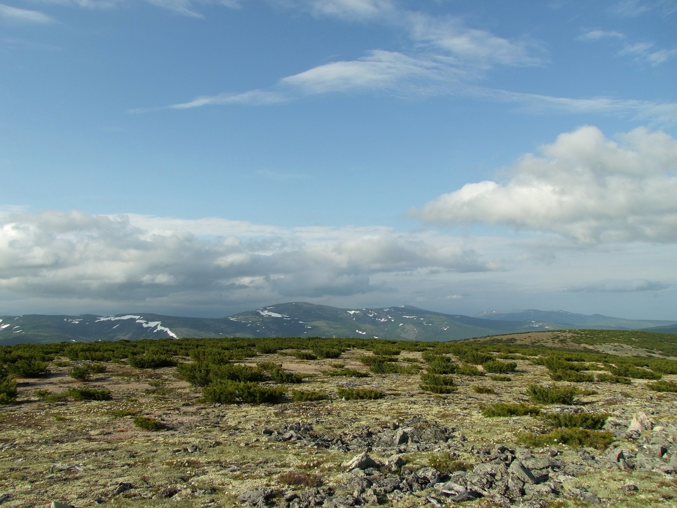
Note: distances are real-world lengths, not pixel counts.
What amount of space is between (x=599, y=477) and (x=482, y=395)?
1132 cm

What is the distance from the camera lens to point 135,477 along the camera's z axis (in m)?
8.93

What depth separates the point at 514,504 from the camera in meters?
7.57

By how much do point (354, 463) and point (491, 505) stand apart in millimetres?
3294

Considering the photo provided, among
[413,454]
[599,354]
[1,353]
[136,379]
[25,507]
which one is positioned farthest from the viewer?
[599,354]

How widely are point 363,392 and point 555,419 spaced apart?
8.33 meters

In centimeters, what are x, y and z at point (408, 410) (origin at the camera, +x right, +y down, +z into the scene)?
(297, 660, 1603)

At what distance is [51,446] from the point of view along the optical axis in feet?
36.9

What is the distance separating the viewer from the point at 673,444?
10305mm

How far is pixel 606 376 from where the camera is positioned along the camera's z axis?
26438mm

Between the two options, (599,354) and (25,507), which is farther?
(599,354)

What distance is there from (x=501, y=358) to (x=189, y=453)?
3641 centimetres

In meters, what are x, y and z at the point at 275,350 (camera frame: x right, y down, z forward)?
(-6.95, 10.70, 42.03)

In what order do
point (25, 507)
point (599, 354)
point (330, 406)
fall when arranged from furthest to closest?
point (599, 354)
point (330, 406)
point (25, 507)

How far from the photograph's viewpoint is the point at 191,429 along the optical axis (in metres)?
13.2

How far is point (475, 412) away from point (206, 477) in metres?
11.0

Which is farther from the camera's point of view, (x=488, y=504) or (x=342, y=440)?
(x=342, y=440)

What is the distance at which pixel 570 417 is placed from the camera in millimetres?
13070

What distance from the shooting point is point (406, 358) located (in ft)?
124

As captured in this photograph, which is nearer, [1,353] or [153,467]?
[153,467]

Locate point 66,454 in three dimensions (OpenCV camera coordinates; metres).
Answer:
(-7.55, 5.57, 10.52)

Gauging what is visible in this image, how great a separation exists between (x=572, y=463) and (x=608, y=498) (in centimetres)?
202

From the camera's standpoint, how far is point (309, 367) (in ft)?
100
